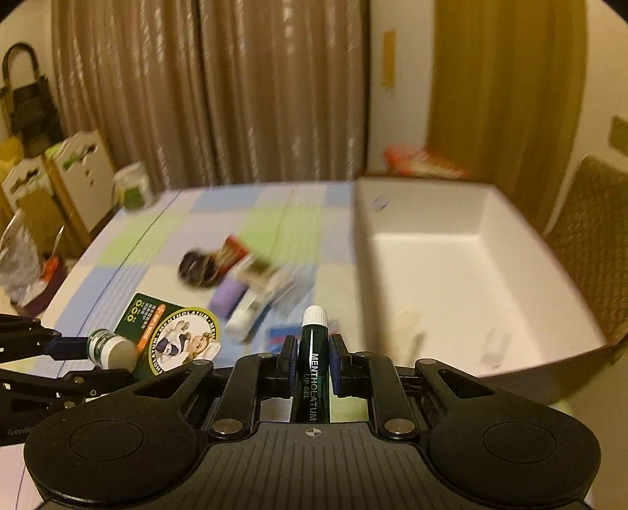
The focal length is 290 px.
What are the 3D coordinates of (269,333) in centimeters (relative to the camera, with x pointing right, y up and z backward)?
(-4.9, -6.8, -31.8)

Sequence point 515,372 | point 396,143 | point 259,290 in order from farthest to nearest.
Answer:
point 396,143, point 259,290, point 515,372

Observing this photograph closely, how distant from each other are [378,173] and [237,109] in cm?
122.4

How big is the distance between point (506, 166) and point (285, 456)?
2.801ft

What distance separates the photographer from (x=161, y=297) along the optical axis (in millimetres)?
401

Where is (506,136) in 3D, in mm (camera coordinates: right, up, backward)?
(499, 349, -577)

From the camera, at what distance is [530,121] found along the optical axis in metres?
0.537

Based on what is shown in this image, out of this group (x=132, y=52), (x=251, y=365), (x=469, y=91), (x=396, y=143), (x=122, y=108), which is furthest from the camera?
(x=122, y=108)

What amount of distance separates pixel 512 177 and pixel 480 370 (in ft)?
2.103

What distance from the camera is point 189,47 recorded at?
1006 mm

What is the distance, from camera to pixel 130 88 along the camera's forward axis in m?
1.117

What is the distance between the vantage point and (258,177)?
5.084 feet

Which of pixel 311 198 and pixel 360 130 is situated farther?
pixel 360 130

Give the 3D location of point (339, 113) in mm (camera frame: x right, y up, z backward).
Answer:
(132, 781, -1299)

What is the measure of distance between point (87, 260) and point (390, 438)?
0.646 meters

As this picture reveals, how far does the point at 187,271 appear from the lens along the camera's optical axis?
0.406 meters

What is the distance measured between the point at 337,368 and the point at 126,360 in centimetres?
17.3

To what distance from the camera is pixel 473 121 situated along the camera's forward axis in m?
0.565

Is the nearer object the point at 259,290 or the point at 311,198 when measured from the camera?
the point at 259,290

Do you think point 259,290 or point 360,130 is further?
point 360,130

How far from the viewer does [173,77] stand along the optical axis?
1133 mm

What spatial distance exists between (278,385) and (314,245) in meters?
0.402

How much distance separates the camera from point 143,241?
0.513 meters
